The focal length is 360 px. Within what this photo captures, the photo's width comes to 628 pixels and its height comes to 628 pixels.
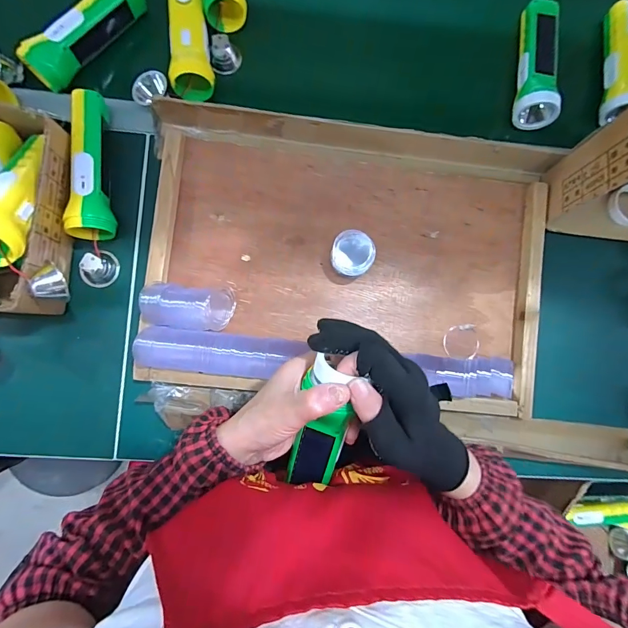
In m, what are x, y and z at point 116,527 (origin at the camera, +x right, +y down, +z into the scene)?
(-0.161, 0.174, 0.294)

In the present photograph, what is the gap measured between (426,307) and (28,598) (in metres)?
0.47

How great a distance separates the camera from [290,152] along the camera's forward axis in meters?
0.45

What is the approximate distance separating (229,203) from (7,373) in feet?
1.08

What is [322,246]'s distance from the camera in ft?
1.51

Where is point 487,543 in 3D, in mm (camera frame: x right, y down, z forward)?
(145, 191, 300)

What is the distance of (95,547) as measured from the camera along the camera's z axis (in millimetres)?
290

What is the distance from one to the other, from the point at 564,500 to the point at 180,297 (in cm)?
71.3

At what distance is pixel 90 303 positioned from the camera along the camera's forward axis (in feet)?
1.43

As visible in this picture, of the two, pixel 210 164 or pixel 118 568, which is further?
pixel 210 164

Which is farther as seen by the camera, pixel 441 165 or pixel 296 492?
pixel 441 165

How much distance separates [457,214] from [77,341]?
0.50 meters

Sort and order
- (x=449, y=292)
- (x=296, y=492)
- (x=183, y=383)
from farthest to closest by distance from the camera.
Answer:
1. (x=449, y=292)
2. (x=183, y=383)
3. (x=296, y=492)

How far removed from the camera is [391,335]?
1.494 ft

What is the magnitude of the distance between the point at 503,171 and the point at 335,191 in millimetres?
222

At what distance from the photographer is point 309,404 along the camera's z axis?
0.26 m

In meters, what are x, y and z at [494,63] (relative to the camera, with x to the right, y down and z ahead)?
(0.419, -0.581, 0.834)

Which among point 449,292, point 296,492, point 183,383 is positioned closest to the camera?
point 296,492

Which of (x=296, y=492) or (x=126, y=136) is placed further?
(x=126, y=136)

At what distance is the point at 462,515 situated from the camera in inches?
12.04

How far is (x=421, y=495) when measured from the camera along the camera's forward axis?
29.7cm

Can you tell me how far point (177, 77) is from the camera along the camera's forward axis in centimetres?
43.6

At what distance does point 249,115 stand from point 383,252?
0.23 meters
